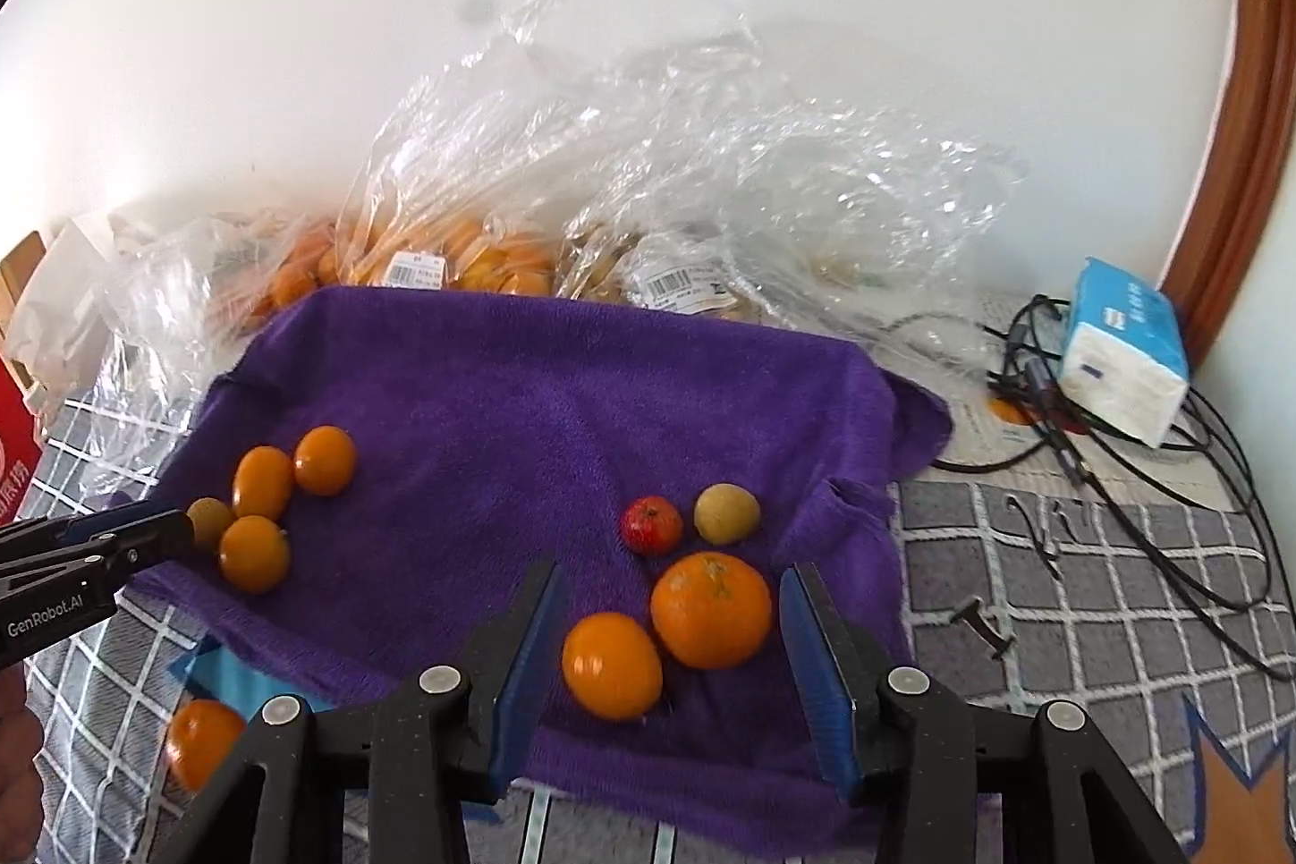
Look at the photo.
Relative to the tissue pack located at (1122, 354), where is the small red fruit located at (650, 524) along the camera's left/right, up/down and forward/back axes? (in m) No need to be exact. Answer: left: 0.28, down: 0.08, back: 0.04
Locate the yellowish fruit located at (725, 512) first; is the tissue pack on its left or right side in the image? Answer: right
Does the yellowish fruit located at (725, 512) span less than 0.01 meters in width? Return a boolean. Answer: False
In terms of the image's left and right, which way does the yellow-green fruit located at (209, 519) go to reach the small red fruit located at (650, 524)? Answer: right
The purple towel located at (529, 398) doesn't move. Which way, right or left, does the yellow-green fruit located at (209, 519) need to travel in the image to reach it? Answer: right
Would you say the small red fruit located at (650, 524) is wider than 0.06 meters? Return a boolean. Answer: False
